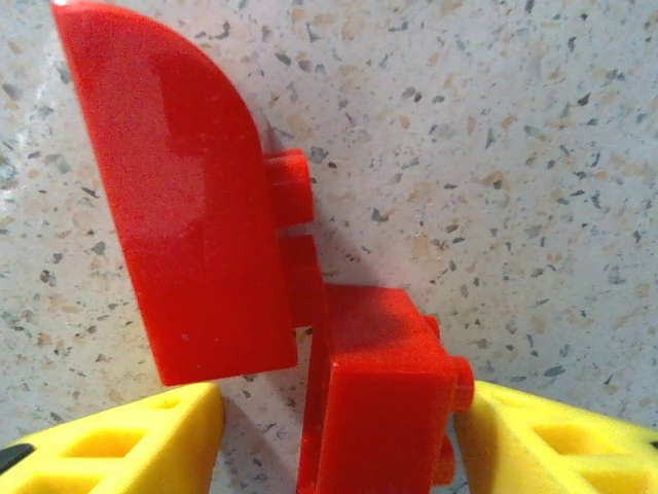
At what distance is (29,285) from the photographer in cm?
8.1

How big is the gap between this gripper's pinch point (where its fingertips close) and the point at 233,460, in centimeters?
3.1

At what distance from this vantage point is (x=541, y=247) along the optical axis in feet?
0.292

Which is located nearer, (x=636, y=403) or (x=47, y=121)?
(x=47, y=121)

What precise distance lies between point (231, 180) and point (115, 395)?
70 mm

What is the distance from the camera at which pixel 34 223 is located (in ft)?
0.254

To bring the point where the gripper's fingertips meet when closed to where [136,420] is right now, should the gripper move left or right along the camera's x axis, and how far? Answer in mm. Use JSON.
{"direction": "left", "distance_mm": 36}

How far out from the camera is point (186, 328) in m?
0.053

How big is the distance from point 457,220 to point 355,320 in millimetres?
32

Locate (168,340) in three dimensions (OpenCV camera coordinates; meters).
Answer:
(-0.021, 0.012, 0.053)

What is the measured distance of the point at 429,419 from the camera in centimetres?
6.1

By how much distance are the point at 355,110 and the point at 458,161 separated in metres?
0.023

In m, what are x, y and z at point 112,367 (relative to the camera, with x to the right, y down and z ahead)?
(-0.048, 0.026, 0.088)

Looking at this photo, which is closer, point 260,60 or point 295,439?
point 260,60

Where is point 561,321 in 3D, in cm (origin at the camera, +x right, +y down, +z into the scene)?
(5.5, 1.7, 9.5)

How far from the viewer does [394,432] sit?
0.062 metres

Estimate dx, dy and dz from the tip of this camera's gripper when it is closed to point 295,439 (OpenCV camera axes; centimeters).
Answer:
(-1.0, 1.2, 0.6)

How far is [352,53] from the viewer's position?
7.4cm

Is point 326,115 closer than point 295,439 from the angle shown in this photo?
Yes

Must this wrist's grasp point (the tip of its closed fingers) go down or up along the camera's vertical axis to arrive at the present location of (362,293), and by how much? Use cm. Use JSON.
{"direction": "up", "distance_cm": 2.6}

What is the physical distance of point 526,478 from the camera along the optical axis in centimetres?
6.0

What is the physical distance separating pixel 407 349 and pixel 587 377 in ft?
0.220

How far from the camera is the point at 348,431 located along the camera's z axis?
0.061 metres

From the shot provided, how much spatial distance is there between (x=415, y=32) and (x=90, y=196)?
69 mm

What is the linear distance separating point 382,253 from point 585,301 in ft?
0.168
